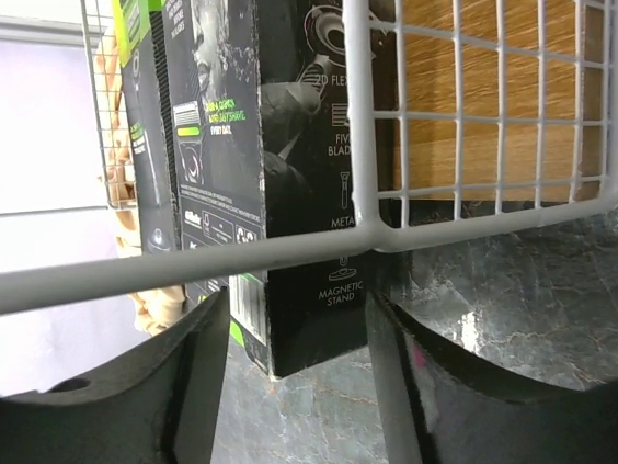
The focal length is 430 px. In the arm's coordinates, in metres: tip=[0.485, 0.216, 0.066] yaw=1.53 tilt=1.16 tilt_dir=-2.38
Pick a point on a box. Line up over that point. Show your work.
Box: at (255, 45)
Going straight down, the gripper lands at: (298, 301)
Gap right in the picture ≈ 0.011 m (as if seen from straight overhead; perspective puts the point's pixel left of the landing spot)
Gap up in the picture ≈ 0.079 m
Picture right, in the arm's axes = (cos(yaw), sin(yaw)) = (cos(1.53), sin(1.53)) = (0.041, 0.999)
Picture up, in the arm's axes = (-sin(yaw), cos(yaw)) = (-0.999, 0.041)
Move = gap right × picture right + gap up × picture up = 0.011 × (0.041, 0.999) + 0.079 × (-0.999, 0.041) = (-0.078, 0.014) m
New position = tip + move = (0.485, 0.216) + (-0.078, 0.014) = (0.407, 0.230) m
Distance to move = √((-0.078)² + 0.014²) = 0.079 m
Lined up already (within 0.02 m)? 0.079 ≥ 0.02, so no
